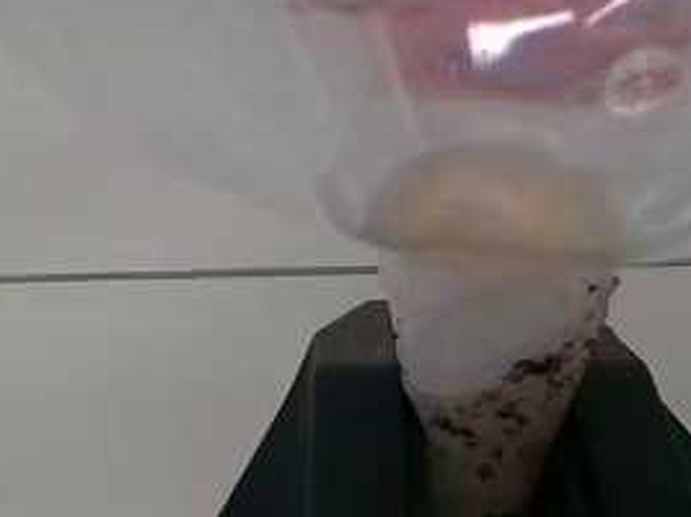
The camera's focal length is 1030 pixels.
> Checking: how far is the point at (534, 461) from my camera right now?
~73 mm.
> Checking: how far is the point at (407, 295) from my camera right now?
~65 mm.
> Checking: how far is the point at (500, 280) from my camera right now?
~62 mm.
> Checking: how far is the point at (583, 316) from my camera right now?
~66 mm.
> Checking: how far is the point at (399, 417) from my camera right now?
~72 mm.
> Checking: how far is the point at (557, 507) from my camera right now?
~71 mm.
